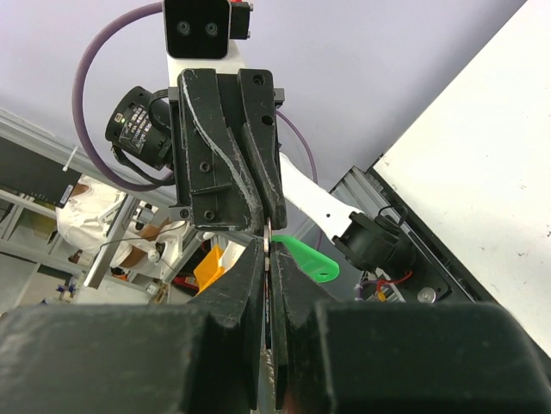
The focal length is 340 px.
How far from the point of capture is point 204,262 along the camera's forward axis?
1.070 m

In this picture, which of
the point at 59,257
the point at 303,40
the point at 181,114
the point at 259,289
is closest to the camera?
the point at 259,289

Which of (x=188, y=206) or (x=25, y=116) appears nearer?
(x=188, y=206)

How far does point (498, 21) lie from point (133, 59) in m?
0.707

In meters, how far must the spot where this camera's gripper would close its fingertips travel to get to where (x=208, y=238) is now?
1.204

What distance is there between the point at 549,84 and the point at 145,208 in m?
0.911

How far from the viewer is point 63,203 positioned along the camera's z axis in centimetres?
79.9

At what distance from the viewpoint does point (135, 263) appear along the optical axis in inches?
57.45

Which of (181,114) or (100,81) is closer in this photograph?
(181,114)

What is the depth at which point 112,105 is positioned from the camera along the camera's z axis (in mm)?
617

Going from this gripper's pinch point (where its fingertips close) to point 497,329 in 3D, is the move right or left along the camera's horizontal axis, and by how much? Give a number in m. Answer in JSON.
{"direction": "right", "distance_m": 0.024}

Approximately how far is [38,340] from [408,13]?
762mm

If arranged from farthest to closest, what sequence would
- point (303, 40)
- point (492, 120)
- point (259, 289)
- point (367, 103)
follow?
point (367, 103)
point (303, 40)
point (492, 120)
point (259, 289)

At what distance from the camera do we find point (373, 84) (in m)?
0.701

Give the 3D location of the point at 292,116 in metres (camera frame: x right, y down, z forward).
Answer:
(0.039, -0.188, 0.711)

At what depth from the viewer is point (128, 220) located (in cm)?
88.6

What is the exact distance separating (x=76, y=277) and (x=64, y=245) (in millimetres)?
319

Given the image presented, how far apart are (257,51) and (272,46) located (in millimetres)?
29

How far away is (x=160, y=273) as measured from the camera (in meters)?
1.484

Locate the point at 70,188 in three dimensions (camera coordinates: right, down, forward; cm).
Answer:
(-47.4, -4.1, 78.3)

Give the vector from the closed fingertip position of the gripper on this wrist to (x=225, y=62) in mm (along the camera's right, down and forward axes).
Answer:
(-30, -116, 79)

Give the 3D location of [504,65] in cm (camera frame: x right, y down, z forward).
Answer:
(41.4, -25.1, 60.2)

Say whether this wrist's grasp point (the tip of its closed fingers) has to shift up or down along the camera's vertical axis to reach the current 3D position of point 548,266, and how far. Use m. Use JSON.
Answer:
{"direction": "down", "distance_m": 0.058}

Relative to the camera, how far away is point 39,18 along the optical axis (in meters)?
0.519

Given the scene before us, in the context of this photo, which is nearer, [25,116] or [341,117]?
[25,116]

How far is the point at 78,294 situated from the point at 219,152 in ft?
9.235

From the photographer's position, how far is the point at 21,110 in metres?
0.590
